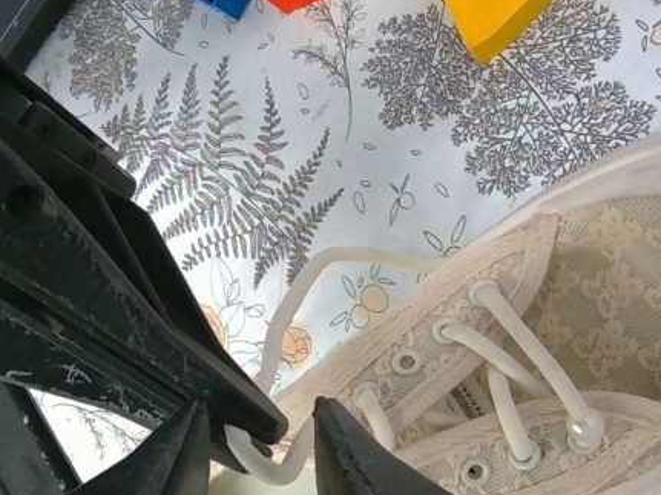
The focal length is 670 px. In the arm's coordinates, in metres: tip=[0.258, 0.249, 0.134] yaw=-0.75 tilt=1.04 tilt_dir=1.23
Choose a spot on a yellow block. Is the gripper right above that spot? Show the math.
Yellow block: pixel (499, 2)
Going straight down, the gripper lands at: (376, 395)
Error right in the image ≈ 0.025 m
Error up in the image ≈ 0.136 m
Image right, in the arm's axes = (cos(yaw), sin(yaw)) = (cos(-0.75), sin(-0.75)) = (0.732, -0.682)
Image up, in the arm's axes = (-sin(yaw), cos(yaw)) = (0.682, 0.732)
Move = error right × image right + error up × image up = 0.025 × (0.732, -0.682) + 0.136 × (0.682, 0.732) = (0.111, 0.083) m
Goal = tip + move = (0.258, 0.249) + (0.111, 0.083) = (0.369, 0.332) m
Distance to move = √(0.111² + 0.083²) = 0.139 m
Lined up (within 0.02 m)? 0.139 ≥ 0.02, so no
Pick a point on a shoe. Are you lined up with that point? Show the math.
Shoe: pixel (612, 350)
Going straight down, the gripper lands at: (376, 395)
Error right in the image ≈ 0.059 m
Error up in the image ≈ 0.013 m
Image right, in the arm's axes = (cos(yaw), sin(yaw)) = (cos(-0.75), sin(-0.75)) = (0.732, -0.682)
Image up, in the arm's axes = (-sin(yaw), cos(yaw)) = (0.682, 0.732)
Move = error right × image right + error up × image up = 0.059 × (0.732, -0.682) + 0.013 × (0.682, 0.732) = (0.052, -0.031) m
Goal = tip + move = (0.258, 0.249) + (0.052, -0.031) = (0.310, 0.218) m
Distance to move = √(0.052² + (-0.031)²) = 0.061 m
Lined up (within 0.02 m)? 0.061 ≥ 0.02, so no
